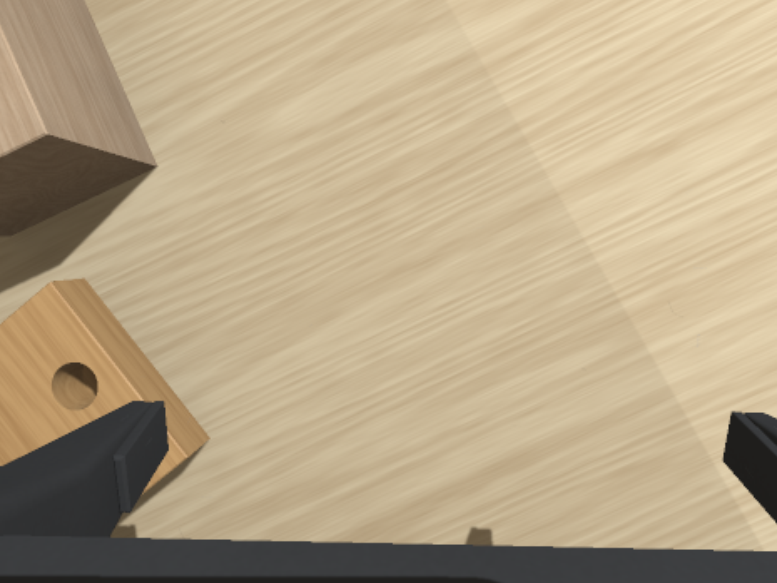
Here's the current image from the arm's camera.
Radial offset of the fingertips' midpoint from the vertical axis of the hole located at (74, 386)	11.7 cm
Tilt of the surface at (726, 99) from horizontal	0 deg
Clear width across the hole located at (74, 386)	1.6 cm
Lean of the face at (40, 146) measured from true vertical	2 deg
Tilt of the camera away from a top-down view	6 deg
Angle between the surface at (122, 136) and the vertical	0 deg
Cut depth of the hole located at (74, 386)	1.8 cm
